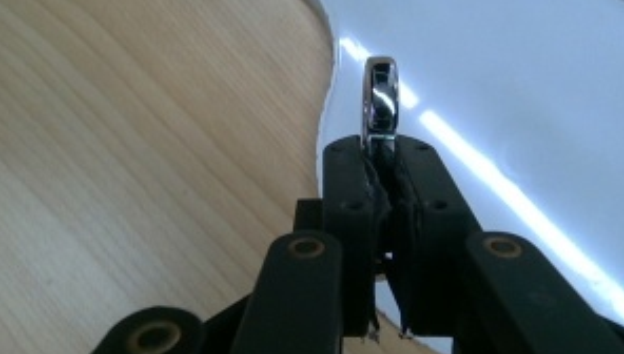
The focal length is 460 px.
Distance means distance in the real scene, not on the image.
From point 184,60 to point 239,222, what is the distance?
7.9 cm

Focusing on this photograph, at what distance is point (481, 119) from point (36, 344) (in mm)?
216

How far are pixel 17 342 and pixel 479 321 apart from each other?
0.709ft

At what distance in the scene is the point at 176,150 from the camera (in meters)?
0.210

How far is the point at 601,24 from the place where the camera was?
184 millimetres

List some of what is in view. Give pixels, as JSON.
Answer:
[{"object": "small shiny silver ring", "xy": [380, 100]}]

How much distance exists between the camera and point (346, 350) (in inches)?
7.79

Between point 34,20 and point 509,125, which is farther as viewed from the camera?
point 34,20

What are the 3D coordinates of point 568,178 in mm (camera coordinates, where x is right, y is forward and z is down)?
(105, 182, 0)

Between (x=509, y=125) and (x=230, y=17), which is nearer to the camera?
(x=509, y=125)

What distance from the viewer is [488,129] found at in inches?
7.34

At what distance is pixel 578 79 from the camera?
18.4 cm

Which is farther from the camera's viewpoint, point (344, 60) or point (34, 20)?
point (34, 20)

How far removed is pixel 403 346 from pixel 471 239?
0.450ft

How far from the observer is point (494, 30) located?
188mm

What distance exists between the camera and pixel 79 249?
0.212 meters

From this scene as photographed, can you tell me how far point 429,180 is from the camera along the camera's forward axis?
8.6cm

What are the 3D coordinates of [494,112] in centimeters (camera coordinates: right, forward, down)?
(7.7, 18.7, -2.7)
